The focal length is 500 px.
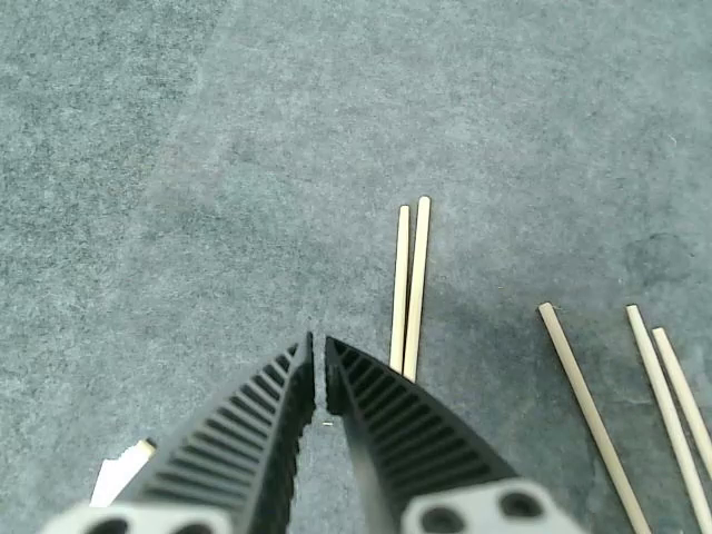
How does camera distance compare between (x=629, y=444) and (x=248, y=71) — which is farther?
(x=248, y=71)

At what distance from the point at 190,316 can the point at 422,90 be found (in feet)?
0.53

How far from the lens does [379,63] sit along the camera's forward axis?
0.26 meters

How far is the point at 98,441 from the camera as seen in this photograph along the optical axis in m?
0.22

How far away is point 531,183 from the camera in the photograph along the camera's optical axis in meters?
0.24

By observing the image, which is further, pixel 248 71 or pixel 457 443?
pixel 248 71

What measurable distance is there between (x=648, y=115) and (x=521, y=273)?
0.11 meters

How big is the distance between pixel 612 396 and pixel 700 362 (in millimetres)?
43

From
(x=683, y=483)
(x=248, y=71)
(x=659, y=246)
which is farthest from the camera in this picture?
(x=248, y=71)

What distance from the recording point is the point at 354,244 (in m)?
0.24

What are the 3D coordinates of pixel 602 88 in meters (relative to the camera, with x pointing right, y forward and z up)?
(0.126, 0.255, 0.092)

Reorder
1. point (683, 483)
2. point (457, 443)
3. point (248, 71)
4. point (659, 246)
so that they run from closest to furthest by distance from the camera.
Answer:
point (457, 443), point (683, 483), point (659, 246), point (248, 71)

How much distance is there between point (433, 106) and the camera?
0.26m

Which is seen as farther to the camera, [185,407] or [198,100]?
[198,100]

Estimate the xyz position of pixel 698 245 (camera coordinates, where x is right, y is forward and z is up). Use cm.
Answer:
(16.2, 23.7, 1.1)

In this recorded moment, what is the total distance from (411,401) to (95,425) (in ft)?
0.60

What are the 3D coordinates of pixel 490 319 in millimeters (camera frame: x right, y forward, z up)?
(63, 231, -23)

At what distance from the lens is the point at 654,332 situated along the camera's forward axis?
22.8cm

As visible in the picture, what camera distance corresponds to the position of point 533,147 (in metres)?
0.25

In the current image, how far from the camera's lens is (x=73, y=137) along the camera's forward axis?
25.5 centimetres

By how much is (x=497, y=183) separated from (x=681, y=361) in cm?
11.5

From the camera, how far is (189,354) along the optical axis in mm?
230

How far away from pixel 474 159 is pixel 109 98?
7.43 inches
